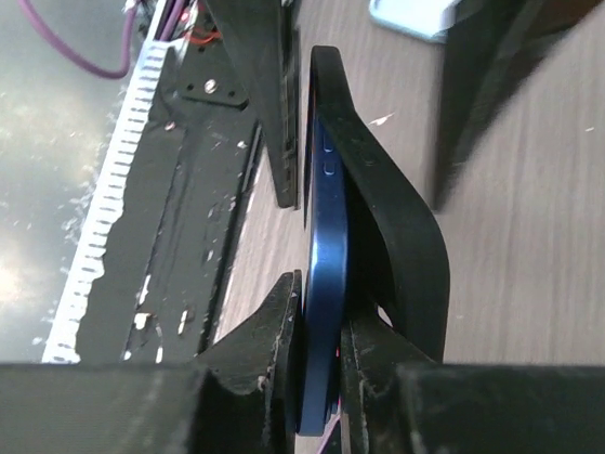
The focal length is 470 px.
Does the spot at pixel (529, 254) appear closer to the camera than the spot at pixel (20, 13) in this picture? Return a boolean.
=> true
What's the depth to the spot at pixel (12, 329) in cm? Use a full sentence.
=> In this image, the depth of the spot at pixel (12, 329) is roughly 40.7 centimetres.
I'd like to know which is nearer the camera: the spot at pixel (351, 307) or the spot at pixel (257, 224). Use a full sentence.
=> Between the spot at pixel (351, 307) and the spot at pixel (257, 224), the one more in the foreground is the spot at pixel (351, 307).
Tell me how far it is between the spot at pixel (257, 224) and the spot at pixel (12, 329). (in cm) Use a full sentence.
=> As the crow flies, the spot at pixel (257, 224) to the spot at pixel (12, 329) is 22.5 centimetres.
How far from the camera would you say the spot at pixel (79, 156) is in cm? Use a full sentence.
=> The spot at pixel (79, 156) lies at roughly 44.1 centimetres from the camera.
In this picture, how far from the camera is the spot at pixel (83, 340) in cm? Use a full sentence.
=> The distance between the camera and the spot at pixel (83, 340) comes out to 39.9 centimetres.
